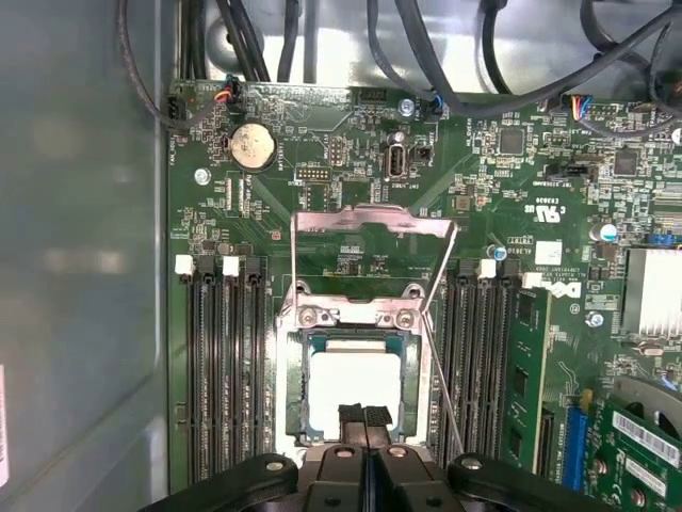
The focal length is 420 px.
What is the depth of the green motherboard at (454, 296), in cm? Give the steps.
Physical span ≈ 23.3 cm
Edge pixels: (168, 285), (651, 304)
Span in pixels = sqrt((651 - 168)^2 + (304 - 285)^2) = 483 px
Distance from the camera = focal length * physical span / span in pixels = 420 * 23.3 / 483 = 20.3 cm
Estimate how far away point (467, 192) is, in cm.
20.4
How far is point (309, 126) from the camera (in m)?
0.199
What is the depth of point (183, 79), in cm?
19.6
